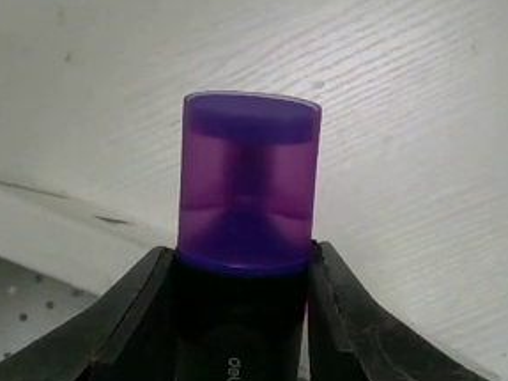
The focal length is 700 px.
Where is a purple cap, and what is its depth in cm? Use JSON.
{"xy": [248, 186], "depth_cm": 13.0}
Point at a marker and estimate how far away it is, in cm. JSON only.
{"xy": [239, 275], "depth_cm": 13.1}
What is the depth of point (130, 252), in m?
0.190
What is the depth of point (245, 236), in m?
0.131
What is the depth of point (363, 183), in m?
0.318
